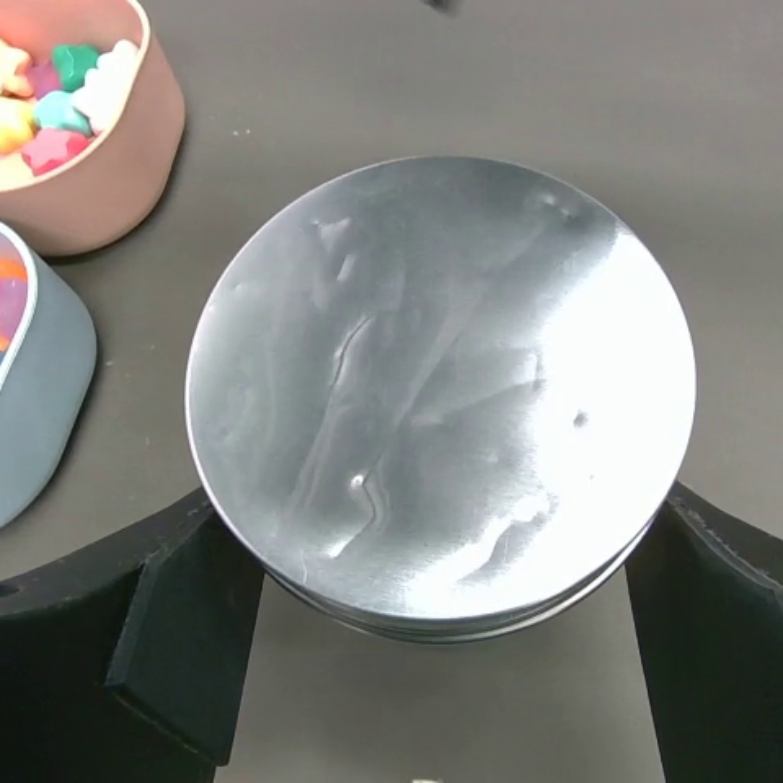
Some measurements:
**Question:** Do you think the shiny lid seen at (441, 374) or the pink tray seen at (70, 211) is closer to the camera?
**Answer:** The shiny lid.

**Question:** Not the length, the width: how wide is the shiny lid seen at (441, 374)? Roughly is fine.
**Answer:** 8 centimetres.

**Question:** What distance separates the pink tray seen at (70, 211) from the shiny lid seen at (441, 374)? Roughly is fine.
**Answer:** 18 centimetres.

